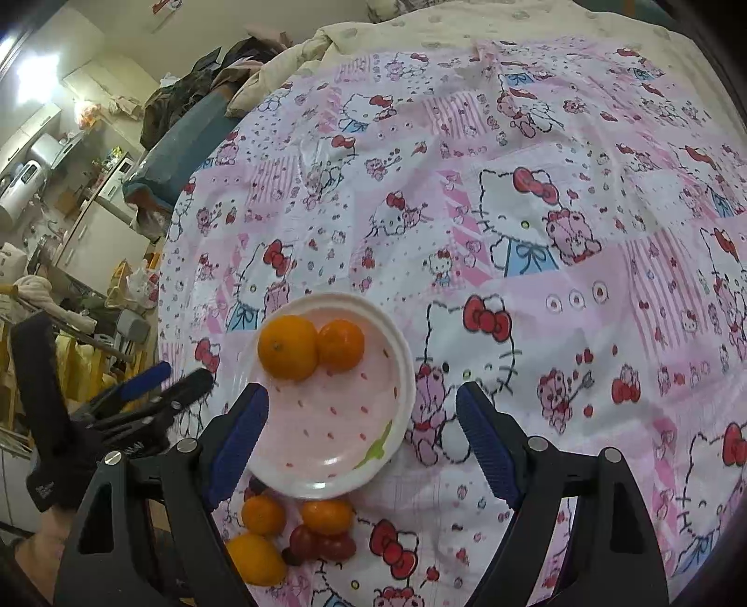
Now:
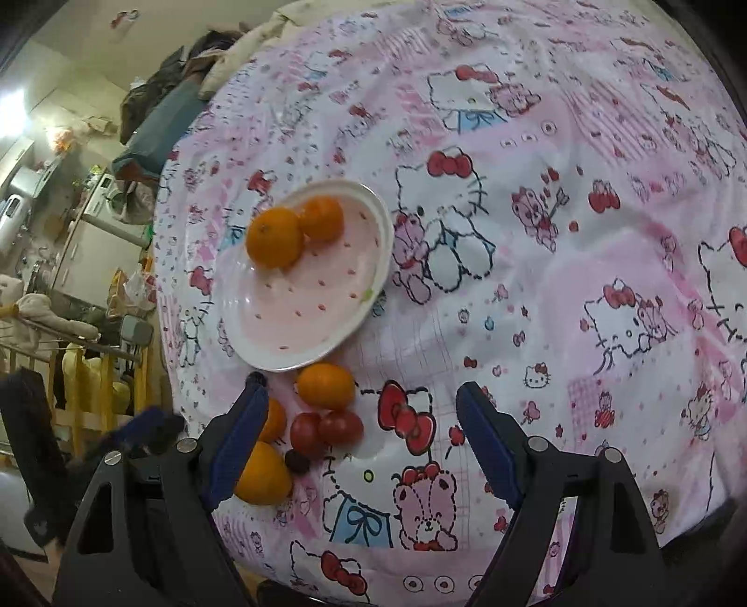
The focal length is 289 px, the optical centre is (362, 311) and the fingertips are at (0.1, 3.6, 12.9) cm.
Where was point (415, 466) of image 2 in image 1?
[395, 587]
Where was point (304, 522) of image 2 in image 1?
[294, 600]
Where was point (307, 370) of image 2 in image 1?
[312, 504]
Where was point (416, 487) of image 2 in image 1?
[393, 601]
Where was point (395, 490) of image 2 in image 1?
[375, 599]
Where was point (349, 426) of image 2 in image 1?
[344, 547]
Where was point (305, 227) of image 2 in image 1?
[323, 349]
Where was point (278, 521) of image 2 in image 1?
[270, 594]
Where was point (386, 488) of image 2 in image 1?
[368, 596]
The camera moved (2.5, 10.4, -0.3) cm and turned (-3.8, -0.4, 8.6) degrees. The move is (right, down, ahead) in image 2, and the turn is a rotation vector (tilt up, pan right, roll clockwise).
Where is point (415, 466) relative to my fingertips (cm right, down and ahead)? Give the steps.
Match in image 1: (395, 587)
Lens distortion: too large to triangulate
Depth by eye ≈ 16.8 cm
Right of the camera ≈ 3.5 cm
Down from the camera ≈ 10.2 cm
From the fingertips = (right, down, depth) - fingertips = (3.5, 10.2, 16.8) - (0.1, 3.6, 12.9) = (3.4, 6.6, 3.9) cm
If I closed now, would that point be between the fingertips? no
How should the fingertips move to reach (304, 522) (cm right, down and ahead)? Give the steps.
Match in image 1: (294, 600)
Lens distortion: too large to triangulate
Depth by eye ≈ 18.6 cm
Right of the camera ≈ -4.8 cm
Down from the camera ≈ 17.2 cm
From the fingertips = (right, down, depth) - fingertips = (-4.8, 17.2, 18.6) - (0.1, 3.6, 12.9) = (-4.9, 13.6, 5.7) cm
If I closed now, would that point be between the fingertips? no
